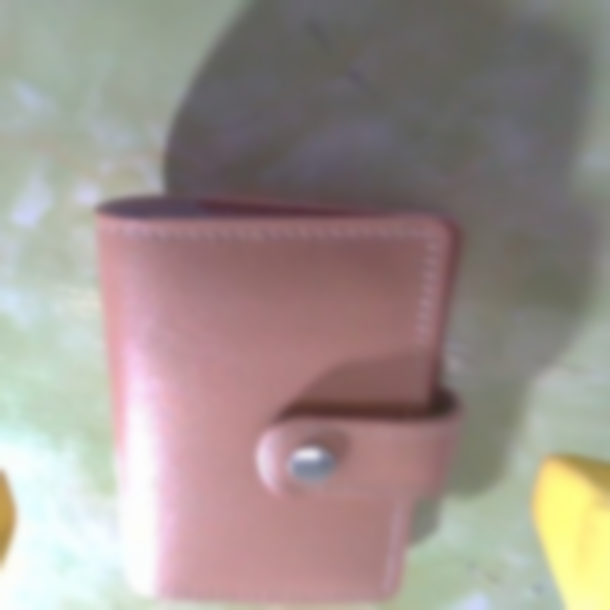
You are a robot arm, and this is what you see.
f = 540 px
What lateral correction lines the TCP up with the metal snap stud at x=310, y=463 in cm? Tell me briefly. Close to 0.9 centimeters to the right.
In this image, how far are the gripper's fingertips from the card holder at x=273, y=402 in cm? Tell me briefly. 2.5 centimeters from the fingertips.
